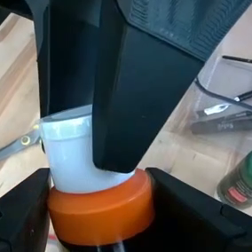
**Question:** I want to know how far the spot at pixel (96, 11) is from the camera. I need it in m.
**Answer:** approx. 0.110 meters

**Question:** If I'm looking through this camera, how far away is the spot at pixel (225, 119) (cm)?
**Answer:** approx. 34.9 centimeters

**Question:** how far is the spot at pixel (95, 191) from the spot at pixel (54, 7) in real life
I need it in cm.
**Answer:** approx. 6.3 centimeters

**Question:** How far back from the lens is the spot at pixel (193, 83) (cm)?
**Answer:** approx. 37.6 centimeters

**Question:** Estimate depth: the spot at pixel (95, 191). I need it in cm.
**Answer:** approx. 7.9 centimeters

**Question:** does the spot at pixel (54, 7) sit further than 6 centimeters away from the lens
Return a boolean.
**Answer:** true

